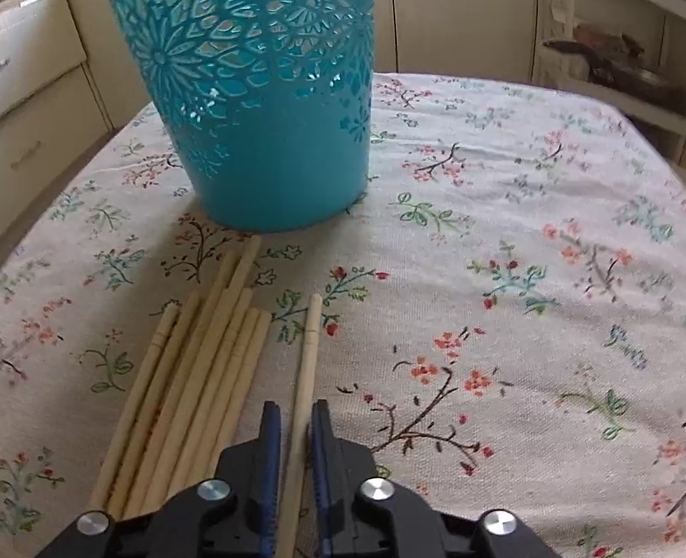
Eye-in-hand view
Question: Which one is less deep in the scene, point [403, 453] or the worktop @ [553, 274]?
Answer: point [403, 453]

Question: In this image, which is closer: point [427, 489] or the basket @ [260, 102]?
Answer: point [427, 489]

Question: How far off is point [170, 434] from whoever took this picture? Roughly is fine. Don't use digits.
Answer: twelve centimetres

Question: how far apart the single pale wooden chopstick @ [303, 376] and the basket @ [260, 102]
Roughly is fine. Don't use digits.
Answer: eleven centimetres

